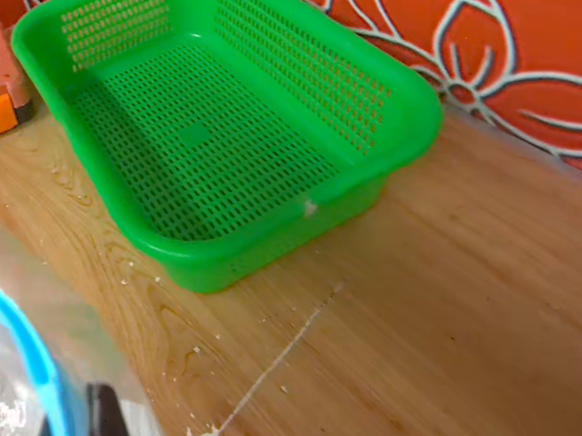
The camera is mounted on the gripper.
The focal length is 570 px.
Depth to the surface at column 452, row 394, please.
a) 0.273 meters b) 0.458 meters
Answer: b) 0.458 meters
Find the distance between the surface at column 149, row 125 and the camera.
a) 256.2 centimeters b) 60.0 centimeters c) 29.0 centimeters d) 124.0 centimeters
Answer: b) 60.0 centimeters
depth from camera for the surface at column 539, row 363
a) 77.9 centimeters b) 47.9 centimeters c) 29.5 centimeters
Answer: b) 47.9 centimeters
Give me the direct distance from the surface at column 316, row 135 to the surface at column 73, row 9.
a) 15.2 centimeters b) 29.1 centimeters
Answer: b) 29.1 centimeters
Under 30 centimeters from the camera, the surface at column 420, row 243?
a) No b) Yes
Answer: a) No
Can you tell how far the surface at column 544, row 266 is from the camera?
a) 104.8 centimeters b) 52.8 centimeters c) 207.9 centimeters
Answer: b) 52.8 centimeters
